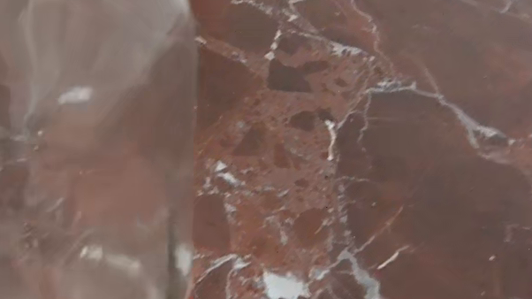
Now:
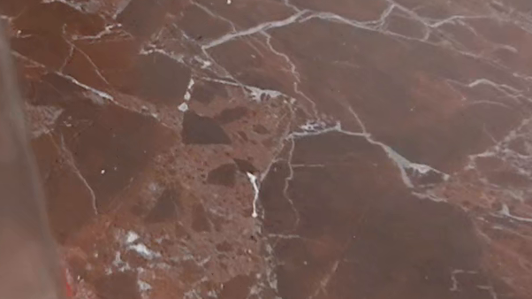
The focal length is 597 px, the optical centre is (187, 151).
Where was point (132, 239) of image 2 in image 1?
[220, 168]
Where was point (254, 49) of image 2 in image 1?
[339, 7]
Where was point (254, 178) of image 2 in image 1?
[331, 125]
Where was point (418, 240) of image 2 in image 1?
[478, 194]
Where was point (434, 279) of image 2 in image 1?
[490, 230]
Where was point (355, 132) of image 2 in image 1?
[429, 93]
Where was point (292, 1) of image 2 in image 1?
out of view
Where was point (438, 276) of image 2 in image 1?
[494, 228]
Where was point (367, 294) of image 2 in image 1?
[427, 235]
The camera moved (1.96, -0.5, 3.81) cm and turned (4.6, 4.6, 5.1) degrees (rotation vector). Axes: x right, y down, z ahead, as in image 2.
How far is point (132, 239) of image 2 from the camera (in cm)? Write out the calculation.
Same point in image 1: (220, 168)
Lens distortion: small, but non-square pixels can throw off triangulation
Estimated depth ≈ 27.7 cm
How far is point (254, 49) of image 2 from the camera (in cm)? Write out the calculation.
Same point in image 1: (339, 7)
Lens distortion: small, but non-square pixels can throw off triangulation
Estimated depth ≈ 37.8 cm
